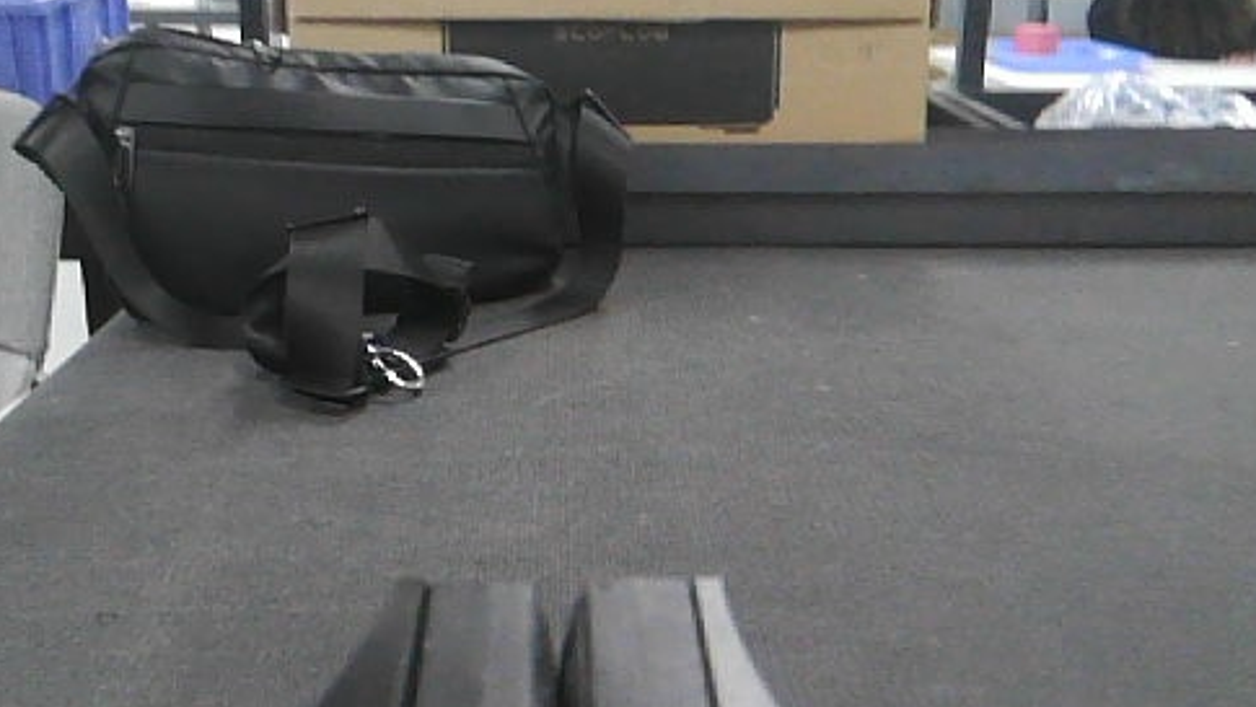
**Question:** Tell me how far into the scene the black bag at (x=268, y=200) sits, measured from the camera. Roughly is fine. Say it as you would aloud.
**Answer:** Seventy-four centimetres.

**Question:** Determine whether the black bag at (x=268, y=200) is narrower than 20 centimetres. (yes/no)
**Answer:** No.

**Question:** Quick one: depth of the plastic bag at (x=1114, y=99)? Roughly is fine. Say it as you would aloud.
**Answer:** One hundred fifty-five centimetres.

